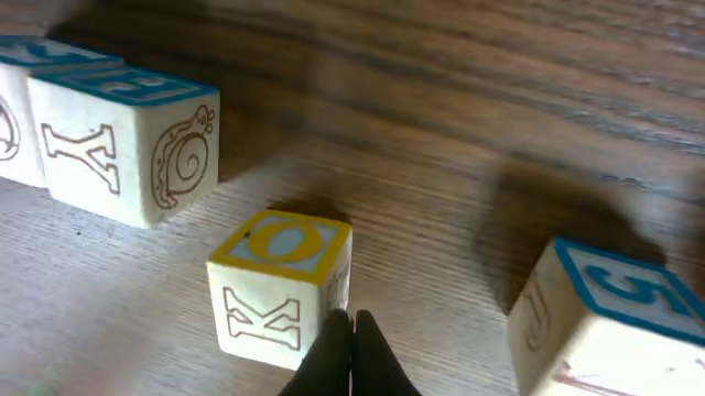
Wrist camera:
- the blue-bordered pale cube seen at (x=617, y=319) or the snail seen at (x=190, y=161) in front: The blue-bordered pale cube.
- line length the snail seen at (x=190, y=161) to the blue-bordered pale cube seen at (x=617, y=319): 10 cm.
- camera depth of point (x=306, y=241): 10 cm.
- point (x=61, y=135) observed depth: 8 cm.
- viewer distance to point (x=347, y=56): 9 cm.
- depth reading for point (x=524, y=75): 8 cm.
